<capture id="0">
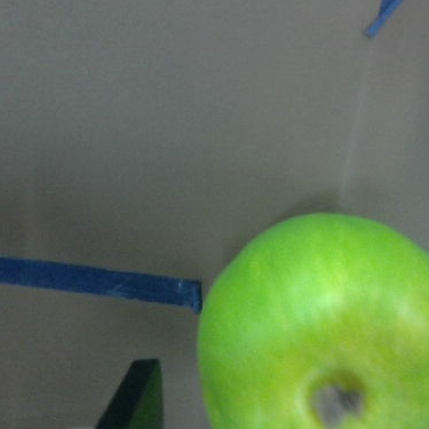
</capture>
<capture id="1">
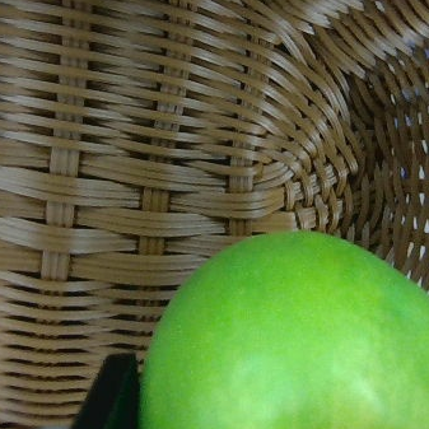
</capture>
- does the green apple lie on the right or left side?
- right
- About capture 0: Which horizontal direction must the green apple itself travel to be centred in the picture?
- left
